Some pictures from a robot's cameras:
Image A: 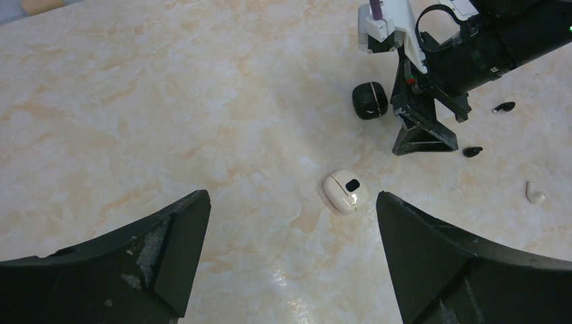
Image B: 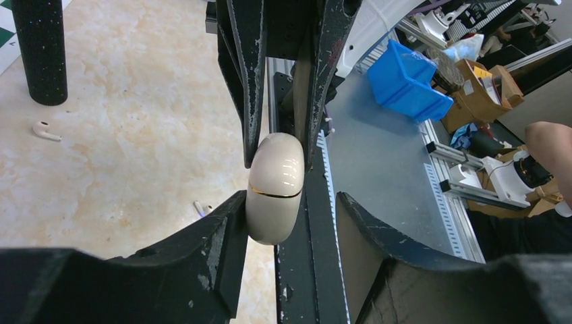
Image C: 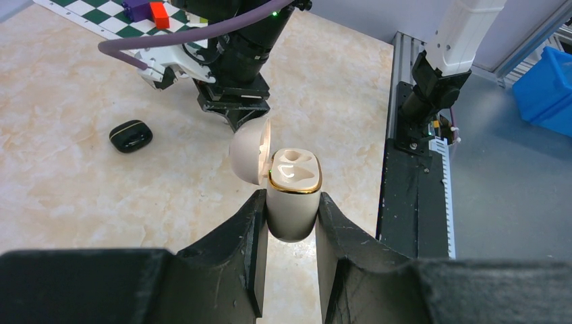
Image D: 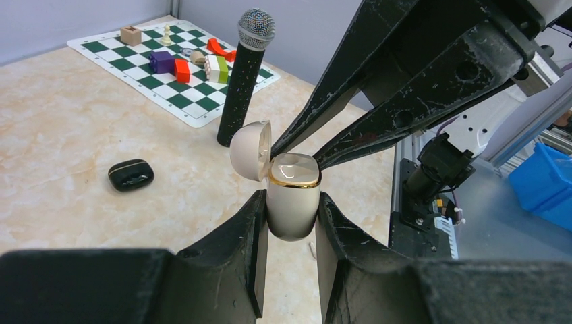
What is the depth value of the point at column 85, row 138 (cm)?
Approximately 43.3 centimetres.
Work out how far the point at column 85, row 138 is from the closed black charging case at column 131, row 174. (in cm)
Approximately 11.4 centimetres.
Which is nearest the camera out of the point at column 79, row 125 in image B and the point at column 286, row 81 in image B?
The point at column 79, row 125 in image B.
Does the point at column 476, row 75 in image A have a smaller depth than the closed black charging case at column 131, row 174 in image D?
Yep.
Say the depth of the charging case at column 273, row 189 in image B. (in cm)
Approximately 11.2 centimetres.
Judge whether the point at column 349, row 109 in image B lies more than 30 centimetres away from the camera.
Yep.
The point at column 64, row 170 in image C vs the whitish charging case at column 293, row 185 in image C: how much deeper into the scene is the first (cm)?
Approximately 27.3 centimetres.
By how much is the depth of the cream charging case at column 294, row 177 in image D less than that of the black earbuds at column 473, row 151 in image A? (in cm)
29.2 centimetres.
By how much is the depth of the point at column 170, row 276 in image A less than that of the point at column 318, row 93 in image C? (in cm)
48.2 centimetres.
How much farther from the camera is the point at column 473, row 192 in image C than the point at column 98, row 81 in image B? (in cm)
11.2 centimetres.
